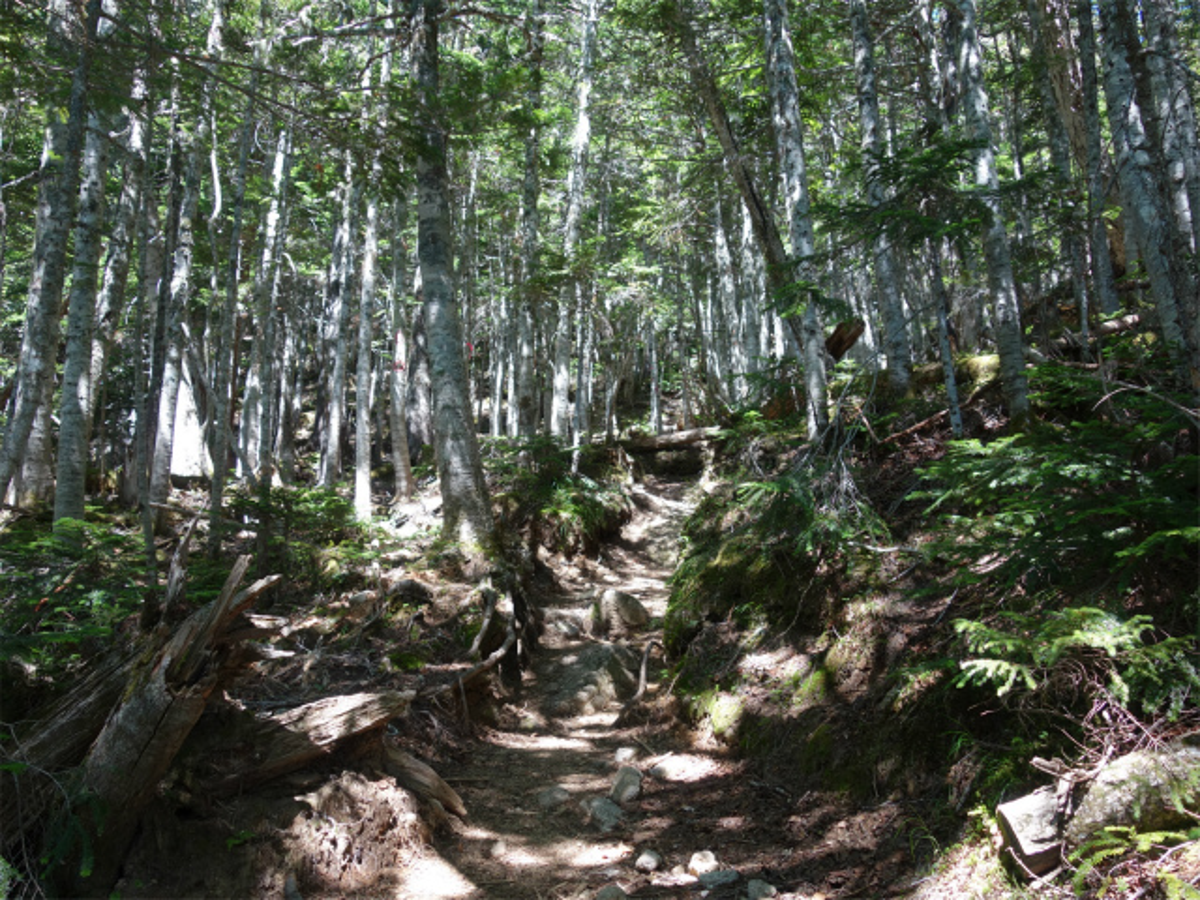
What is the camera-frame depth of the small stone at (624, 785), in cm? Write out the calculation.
Edges: (625, 765), (625, 804)
Physical size across the view ≈ 31.9 cm
Apparent size = 804 − 765 = 39 px
Focal length ≈ 660 px
Depth = focal length × physical size ÷ apparent size = 660 × 31.9 ÷ 39 = 539.8 cm
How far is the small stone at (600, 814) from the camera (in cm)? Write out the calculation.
Edges: (584, 813), (623, 813)
Physical size across the view ≈ 30.9 cm
Apparent size = 623 − 584 = 39 px
Depth = focal length × physical size ÷ apparent size = 660 × 30.9 ÷ 39 = 522.9 cm
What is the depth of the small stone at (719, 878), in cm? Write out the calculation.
Edges: (698, 883), (739, 874)
Physical size across the view ≈ 25.2 cm
Apparent size = √((739 − 698)² + (883 − 874)²) = 42 px
Depth = focal length × physical size ÷ apparent size = 660 × 25.2 ÷ 42 = 396.0 cm
